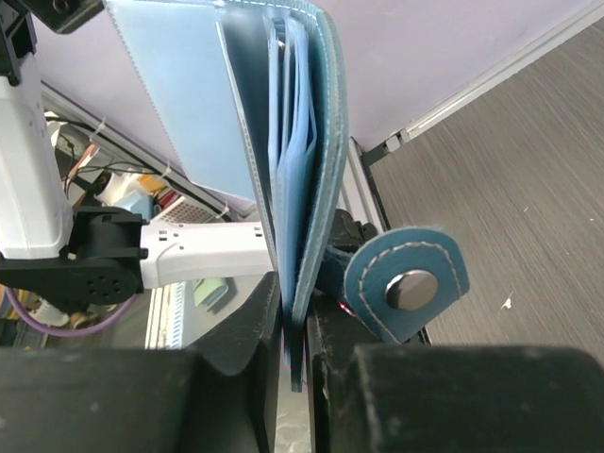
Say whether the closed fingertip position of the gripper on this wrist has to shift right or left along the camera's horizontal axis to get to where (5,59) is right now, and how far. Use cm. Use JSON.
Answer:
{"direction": "left", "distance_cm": 19.0}

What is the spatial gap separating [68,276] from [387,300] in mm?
375

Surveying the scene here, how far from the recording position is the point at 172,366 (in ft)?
0.12

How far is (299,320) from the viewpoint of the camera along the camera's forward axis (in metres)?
0.10

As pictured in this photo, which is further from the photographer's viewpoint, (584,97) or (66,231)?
(584,97)

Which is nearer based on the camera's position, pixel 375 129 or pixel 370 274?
pixel 370 274

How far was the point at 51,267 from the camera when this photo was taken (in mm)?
374

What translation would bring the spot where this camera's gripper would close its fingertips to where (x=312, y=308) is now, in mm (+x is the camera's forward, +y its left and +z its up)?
(-41, -7, -2)

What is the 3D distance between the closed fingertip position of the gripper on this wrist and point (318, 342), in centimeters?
6.5

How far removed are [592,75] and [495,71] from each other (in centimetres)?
15.5

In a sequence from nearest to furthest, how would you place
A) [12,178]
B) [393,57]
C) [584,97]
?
1. [12,178]
2. [584,97]
3. [393,57]

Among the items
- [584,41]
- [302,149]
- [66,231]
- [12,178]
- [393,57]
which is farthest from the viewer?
[393,57]

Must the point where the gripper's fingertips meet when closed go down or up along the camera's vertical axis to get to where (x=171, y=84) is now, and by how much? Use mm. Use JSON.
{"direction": "up", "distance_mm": 75}

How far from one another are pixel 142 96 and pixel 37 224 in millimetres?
356

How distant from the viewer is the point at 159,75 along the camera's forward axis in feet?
0.52

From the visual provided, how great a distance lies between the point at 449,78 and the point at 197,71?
657 millimetres

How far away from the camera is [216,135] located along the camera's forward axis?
0.571ft

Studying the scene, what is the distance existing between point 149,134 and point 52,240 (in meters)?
0.37

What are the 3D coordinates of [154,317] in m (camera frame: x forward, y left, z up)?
(0.906, 0.330, -0.204)

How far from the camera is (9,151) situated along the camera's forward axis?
12.24 inches

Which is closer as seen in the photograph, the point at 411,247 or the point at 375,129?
the point at 411,247

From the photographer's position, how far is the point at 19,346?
3201 mm

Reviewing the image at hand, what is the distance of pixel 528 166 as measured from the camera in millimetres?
518

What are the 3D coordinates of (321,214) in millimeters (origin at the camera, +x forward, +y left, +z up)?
(89, -4, 3)

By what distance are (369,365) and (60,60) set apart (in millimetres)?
707

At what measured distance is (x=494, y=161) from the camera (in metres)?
0.55

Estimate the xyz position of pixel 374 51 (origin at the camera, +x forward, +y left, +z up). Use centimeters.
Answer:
(65.1, -11.5, 27.9)
